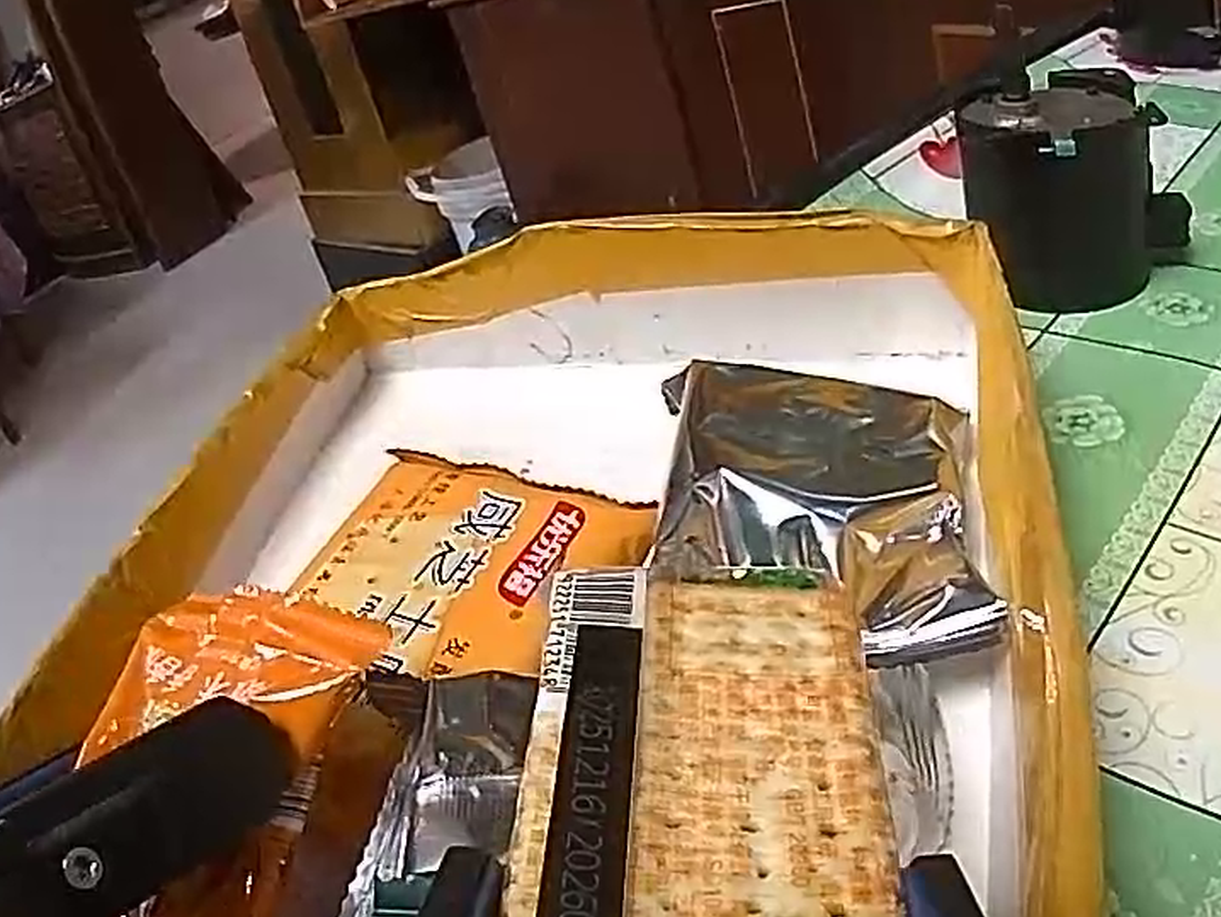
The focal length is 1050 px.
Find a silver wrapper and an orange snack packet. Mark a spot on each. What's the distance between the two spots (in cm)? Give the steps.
Silver wrapper: pixel (788, 470), depth: about 19.6 cm
Orange snack packet: pixel (448, 555), depth: about 21.4 cm
Gap across the image: about 7.1 cm
Depth gap = 21.4 - 19.6 = 1.8 cm
Straight-line distance = sqrt(gap across the image^2 + depth gap^2) = sqrt(7.1^2 + 1.8^2) = 7.3 cm
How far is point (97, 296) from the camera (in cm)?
320.0
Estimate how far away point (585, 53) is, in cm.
133.5
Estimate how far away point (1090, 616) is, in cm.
20.1
